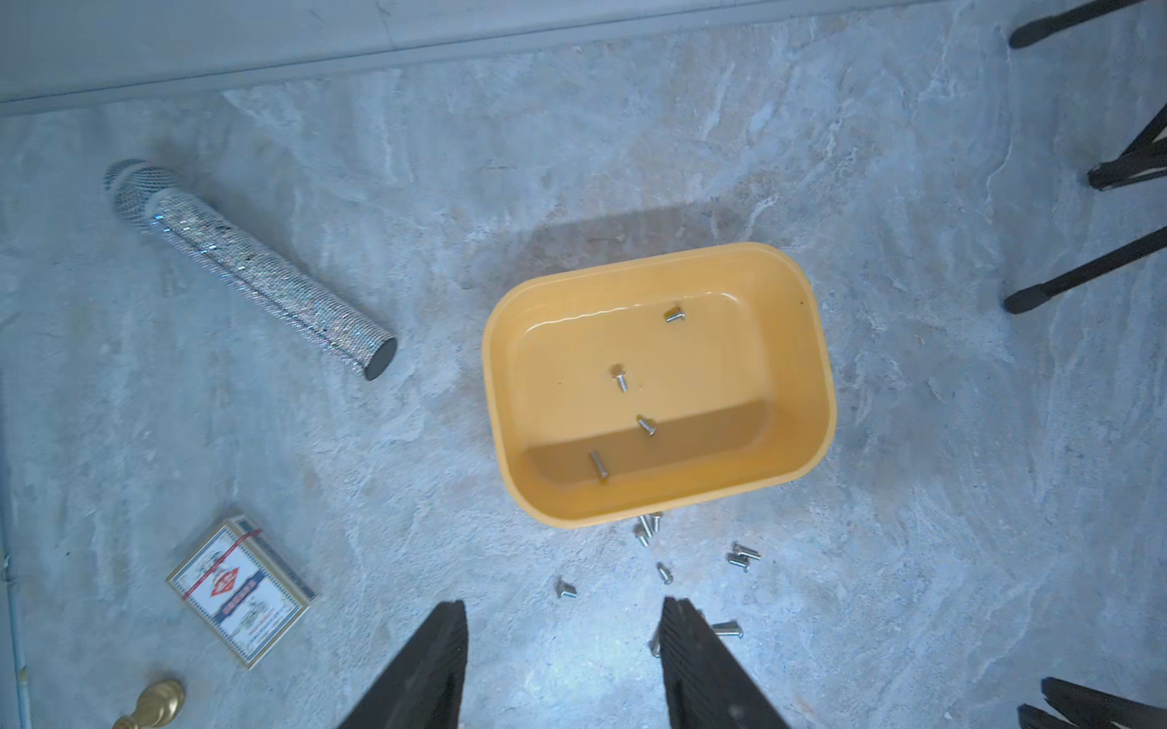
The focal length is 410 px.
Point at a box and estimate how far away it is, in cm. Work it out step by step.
Location: (237, 583)
Edge pixels: (202, 543), (285, 632)
Apparent size = √((285 - 202)² + (632 - 543)²) = 122 px
Real size ≈ 8.4 cm
Depth = focal length × real size / apparent size = 410 × 8.4 / 122 = 28.2 cm
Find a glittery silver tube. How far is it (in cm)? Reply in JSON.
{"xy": [152, 201], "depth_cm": 28.4}
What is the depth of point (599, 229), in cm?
34.3
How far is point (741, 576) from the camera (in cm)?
33.5
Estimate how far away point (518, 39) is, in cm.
34.4
